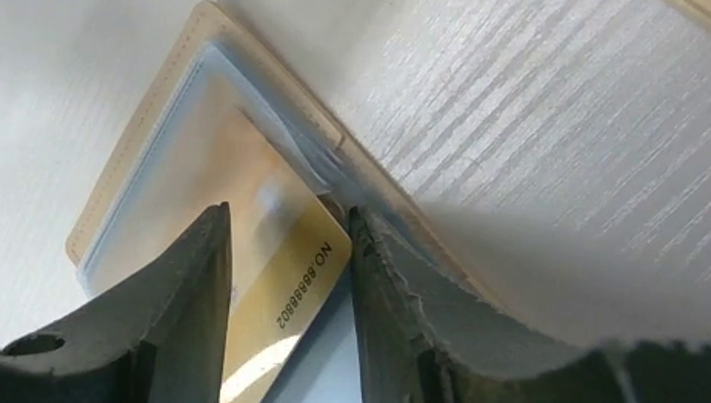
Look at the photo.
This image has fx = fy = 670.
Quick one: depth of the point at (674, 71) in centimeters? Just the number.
12
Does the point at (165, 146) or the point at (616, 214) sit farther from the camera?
point at (165, 146)
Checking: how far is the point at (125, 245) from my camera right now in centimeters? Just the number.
20
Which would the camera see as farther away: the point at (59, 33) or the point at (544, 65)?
point at (59, 33)
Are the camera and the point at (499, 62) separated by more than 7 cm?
Yes
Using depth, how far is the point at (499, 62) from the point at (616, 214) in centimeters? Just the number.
4
